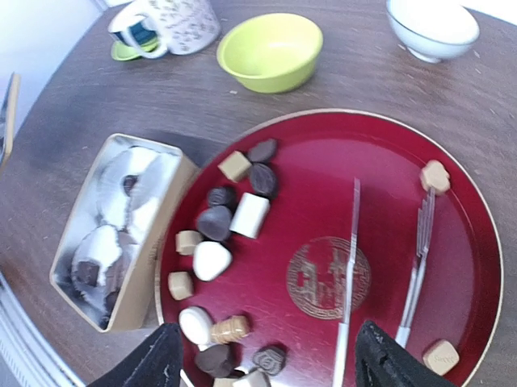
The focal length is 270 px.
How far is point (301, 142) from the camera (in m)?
0.266
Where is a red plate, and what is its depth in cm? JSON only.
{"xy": [280, 278], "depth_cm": 22.6}
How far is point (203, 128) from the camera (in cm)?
31.0
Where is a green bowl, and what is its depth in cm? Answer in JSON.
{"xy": [270, 52], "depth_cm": 30.9}
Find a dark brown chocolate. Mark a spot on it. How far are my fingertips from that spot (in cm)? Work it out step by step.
Where the fingertips would meet: pixel (266, 337), depth ≈ 9.2 cm
Dark brown chocolate: pixel (214, 219), depth ≈ 24.1 cm
Ahead = object depth - fingertip depth = 24.1 - 9.2 = 14.9 cm
Right of the fingertips ≈ -4.4 cm
Down from the fingertips ≈ -2.9 cm
Straight-line distance = √(ahead² + right² + down²) = √(14.9² + (-4.4)² + (-2.9)²) = 15.8 cm
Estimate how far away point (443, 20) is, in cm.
24.3
